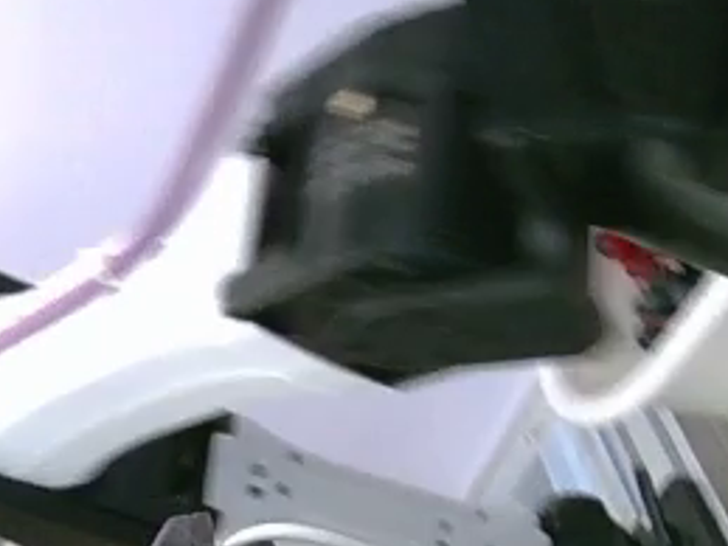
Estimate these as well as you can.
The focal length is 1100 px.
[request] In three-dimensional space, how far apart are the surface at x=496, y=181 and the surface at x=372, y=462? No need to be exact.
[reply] about 73 centimeters
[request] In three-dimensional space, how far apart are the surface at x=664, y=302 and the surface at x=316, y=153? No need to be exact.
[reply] about 41 centimeters
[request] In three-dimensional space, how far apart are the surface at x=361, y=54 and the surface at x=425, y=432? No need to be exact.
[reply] about 70 centimeters
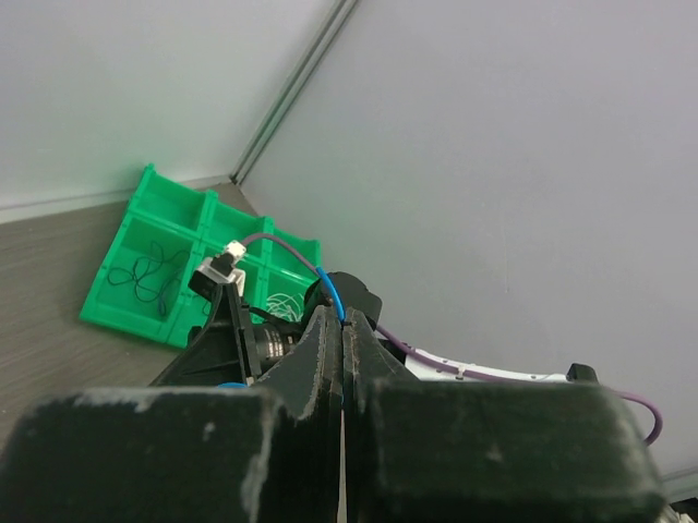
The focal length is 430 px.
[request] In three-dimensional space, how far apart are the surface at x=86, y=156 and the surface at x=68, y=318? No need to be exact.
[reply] about 27 centimeters
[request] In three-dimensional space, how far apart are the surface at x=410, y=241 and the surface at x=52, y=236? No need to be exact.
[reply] about 62 centimeters
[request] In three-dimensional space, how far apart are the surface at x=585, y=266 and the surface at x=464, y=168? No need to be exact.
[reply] about 26 centimeters
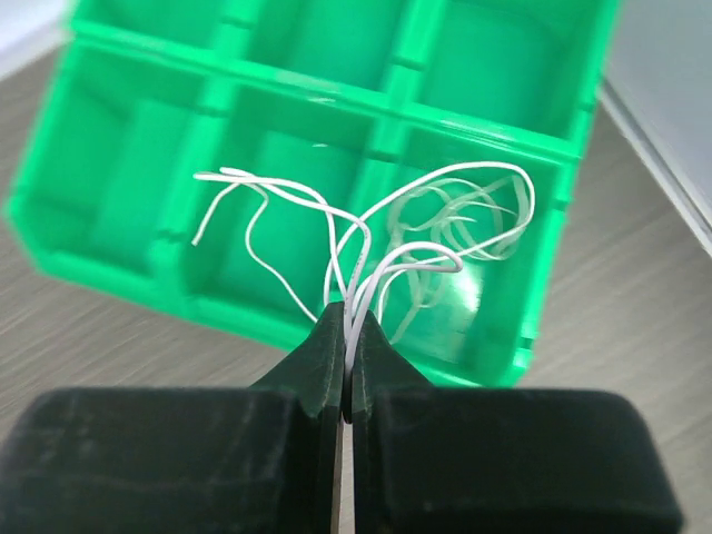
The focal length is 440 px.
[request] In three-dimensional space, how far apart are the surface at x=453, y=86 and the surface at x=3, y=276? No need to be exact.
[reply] about 42 centimeters
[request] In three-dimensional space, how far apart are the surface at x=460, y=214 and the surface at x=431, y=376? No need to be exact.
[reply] about 13 centimeters
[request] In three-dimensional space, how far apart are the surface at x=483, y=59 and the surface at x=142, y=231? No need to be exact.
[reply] about 32 centimeters
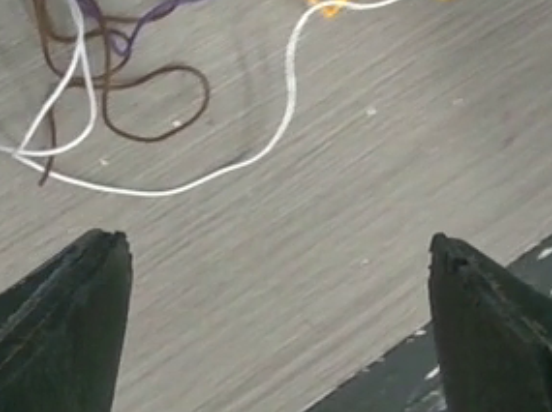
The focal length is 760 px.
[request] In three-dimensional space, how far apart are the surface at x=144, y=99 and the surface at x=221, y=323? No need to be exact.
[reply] about 12 centimeters
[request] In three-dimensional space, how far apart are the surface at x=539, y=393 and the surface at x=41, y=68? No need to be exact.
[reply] about 25 centimeters
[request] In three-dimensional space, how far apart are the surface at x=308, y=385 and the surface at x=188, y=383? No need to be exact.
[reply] about 7 centimeters
